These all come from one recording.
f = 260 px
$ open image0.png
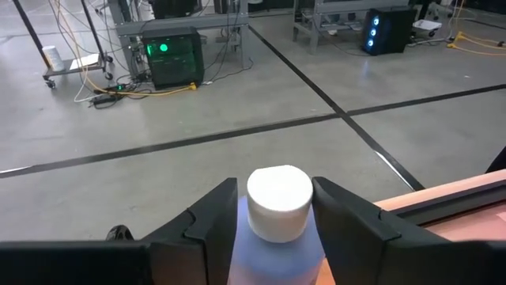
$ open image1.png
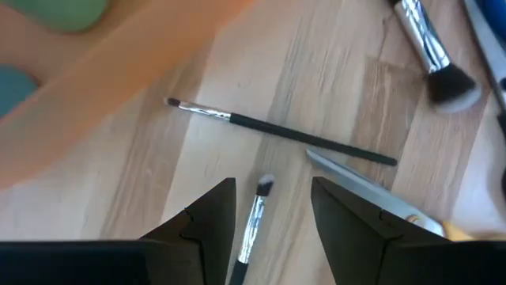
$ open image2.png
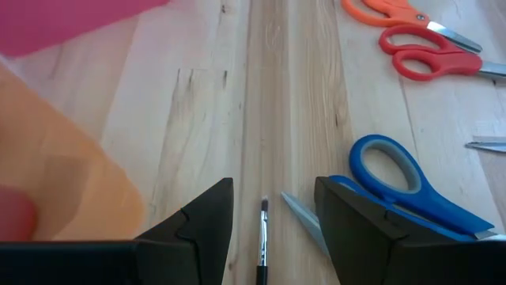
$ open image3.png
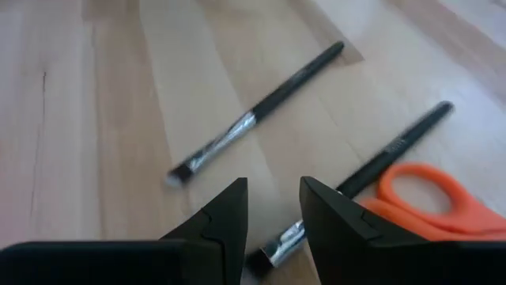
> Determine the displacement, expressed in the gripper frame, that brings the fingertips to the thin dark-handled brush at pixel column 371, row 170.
right by 43 mm / up by 5 mm / forward by 9 mm
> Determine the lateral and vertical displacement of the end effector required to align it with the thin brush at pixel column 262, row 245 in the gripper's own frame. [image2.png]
left by 5 mm / down by 50 mm
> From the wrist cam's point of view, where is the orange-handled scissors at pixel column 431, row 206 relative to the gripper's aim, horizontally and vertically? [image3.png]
right by 66 mm / down by 7 mm
